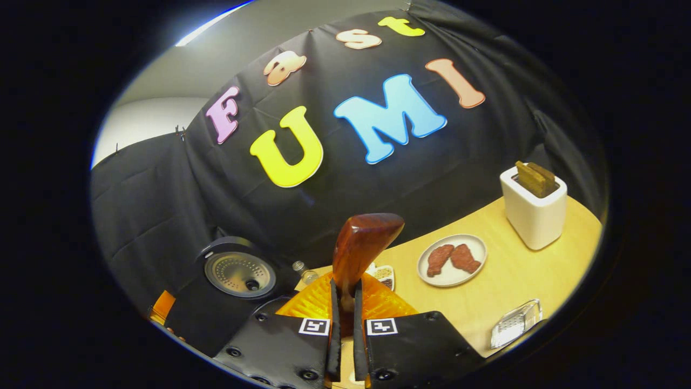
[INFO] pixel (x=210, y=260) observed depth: 30.4 centimeters.
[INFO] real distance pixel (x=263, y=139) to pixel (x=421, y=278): 86.1 centimeters.
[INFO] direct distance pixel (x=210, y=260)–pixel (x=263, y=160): 56.8 centimeters.
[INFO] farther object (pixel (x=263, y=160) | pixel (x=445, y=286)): Pixel (x=263, y=160).
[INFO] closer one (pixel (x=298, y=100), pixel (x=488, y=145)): Pixel (x=488, y=145).
